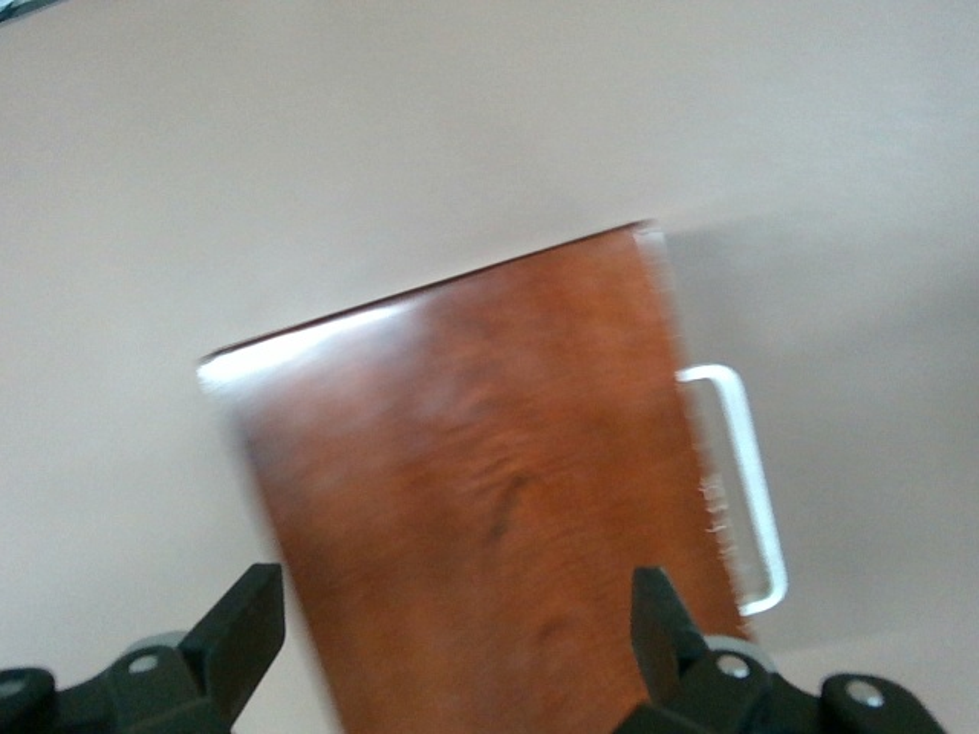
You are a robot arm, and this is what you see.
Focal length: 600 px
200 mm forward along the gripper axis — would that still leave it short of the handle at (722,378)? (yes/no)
yes
